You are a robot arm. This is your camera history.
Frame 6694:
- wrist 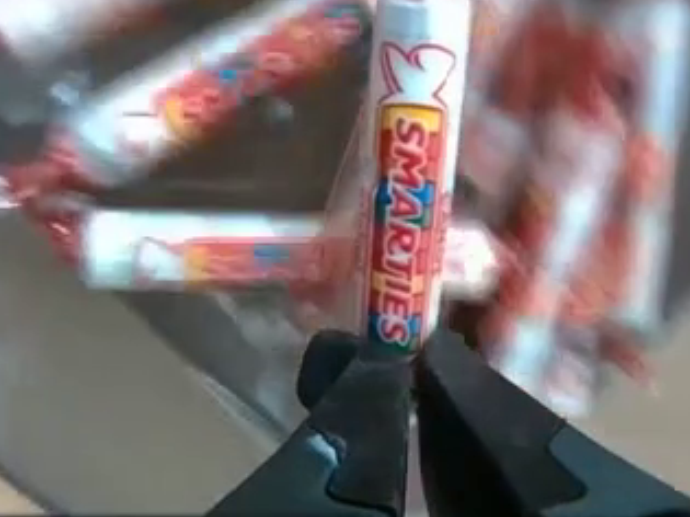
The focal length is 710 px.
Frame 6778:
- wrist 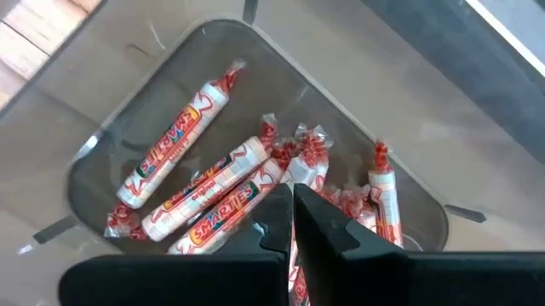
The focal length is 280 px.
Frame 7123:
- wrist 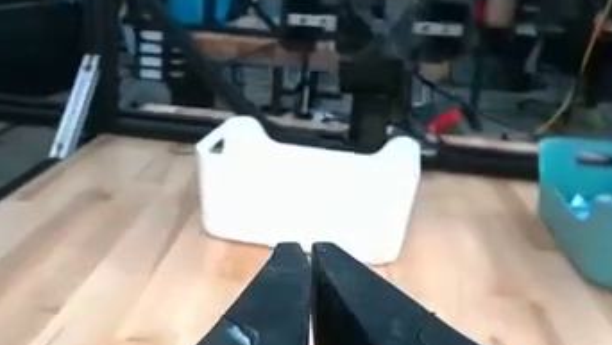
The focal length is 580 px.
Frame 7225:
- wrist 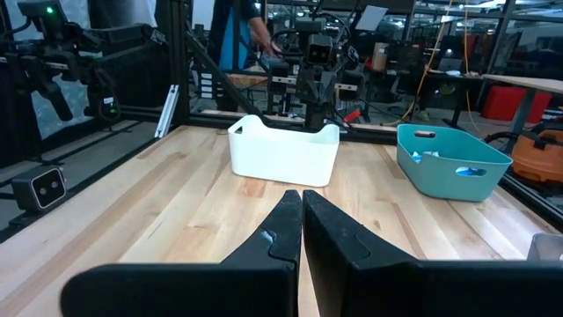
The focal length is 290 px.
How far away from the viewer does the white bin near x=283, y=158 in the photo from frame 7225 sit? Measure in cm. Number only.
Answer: 48.6
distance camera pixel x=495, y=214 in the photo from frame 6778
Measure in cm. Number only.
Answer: 15.8
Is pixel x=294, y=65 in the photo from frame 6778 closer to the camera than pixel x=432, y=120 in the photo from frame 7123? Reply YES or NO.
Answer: YES
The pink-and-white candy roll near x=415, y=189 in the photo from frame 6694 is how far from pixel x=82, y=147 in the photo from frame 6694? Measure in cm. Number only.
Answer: 5.2
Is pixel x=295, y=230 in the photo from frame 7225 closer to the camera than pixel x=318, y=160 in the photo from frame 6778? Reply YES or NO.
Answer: YES
